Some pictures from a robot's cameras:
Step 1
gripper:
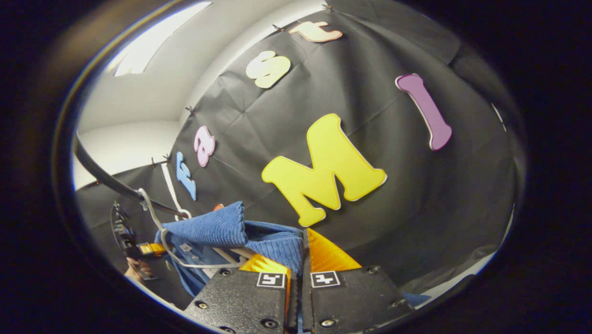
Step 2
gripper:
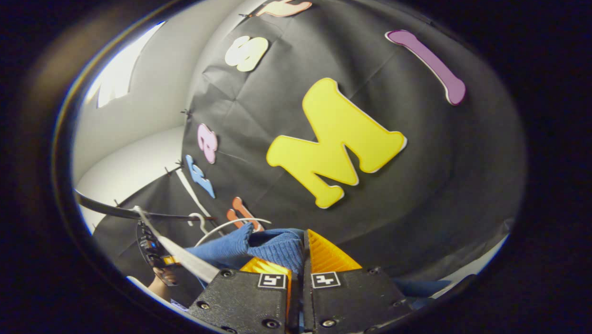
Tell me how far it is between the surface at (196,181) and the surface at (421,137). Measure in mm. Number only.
1265
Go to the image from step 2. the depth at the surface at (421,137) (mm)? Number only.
290
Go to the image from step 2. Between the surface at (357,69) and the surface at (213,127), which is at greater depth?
surface at (213,127)
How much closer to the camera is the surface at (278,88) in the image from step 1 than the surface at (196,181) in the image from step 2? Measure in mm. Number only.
380
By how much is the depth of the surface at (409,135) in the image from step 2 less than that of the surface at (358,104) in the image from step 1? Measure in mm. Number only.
138
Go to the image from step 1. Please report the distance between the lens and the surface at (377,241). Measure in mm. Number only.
424
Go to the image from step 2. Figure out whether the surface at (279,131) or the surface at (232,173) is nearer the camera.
surface at (279,131)
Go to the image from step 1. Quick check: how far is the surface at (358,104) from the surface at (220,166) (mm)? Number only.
685
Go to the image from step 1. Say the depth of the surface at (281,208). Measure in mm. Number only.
562
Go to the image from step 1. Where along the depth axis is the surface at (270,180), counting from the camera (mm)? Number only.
567
